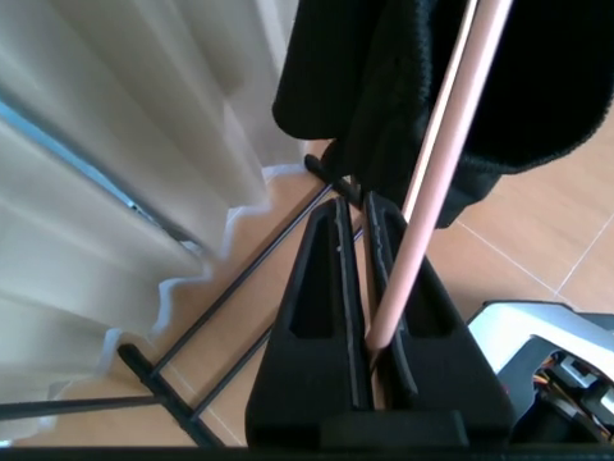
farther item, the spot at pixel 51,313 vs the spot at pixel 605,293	the spot at pixel 605,293
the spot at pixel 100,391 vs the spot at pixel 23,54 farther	the spot at pixel 100,391
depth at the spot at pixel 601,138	119.1 cm
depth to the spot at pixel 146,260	104.9 cm
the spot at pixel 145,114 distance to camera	81.5 cm
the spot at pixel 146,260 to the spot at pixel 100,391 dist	43.9 cm
